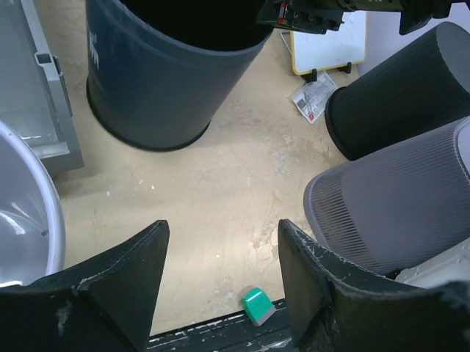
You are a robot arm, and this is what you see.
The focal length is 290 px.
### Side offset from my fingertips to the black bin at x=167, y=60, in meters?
Left by 0.070 m

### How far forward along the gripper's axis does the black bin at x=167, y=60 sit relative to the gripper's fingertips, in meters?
0.228 m

